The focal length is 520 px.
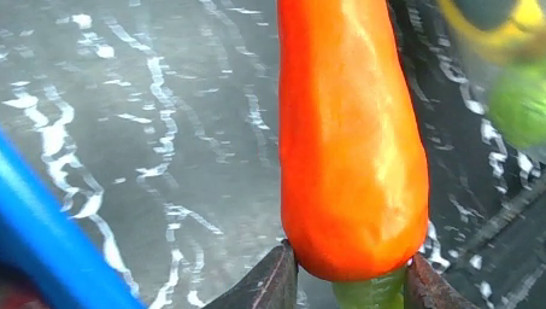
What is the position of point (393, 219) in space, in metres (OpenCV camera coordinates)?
(0.030, 0.016, 0.125)

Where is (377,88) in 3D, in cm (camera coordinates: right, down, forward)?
(2.6, -1.6, 12.9)

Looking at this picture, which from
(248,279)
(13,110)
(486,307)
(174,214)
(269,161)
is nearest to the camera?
(248,279)

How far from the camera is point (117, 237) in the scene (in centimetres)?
34.5

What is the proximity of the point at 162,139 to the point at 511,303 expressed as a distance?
1.204ft

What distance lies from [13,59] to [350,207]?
0.897 feet

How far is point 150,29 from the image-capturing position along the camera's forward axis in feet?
1.200

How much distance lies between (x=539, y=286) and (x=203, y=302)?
0.353 m

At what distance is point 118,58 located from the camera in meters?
0.356

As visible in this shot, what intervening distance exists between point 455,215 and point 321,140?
37.2 cm

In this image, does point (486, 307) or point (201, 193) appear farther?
point (486, 307)

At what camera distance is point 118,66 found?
35.6 cm

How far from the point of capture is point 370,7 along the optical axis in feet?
0.438

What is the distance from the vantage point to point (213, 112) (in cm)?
37.8

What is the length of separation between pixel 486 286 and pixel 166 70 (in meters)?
0.346

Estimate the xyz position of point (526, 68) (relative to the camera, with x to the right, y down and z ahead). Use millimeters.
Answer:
(160, -55, 314)

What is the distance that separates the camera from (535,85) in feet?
1.026

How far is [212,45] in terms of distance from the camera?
38.2 cm

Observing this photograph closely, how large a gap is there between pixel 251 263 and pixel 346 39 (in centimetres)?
27.2

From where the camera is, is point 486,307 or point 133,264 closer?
point 133,264

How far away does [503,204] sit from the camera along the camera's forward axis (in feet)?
1.608

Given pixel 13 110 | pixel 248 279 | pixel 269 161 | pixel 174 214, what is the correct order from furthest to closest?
pixel 269 161
pixel 174 214
pixel 13 110
pixel 248 279

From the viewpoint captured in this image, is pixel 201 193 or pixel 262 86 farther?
pixel 262 86
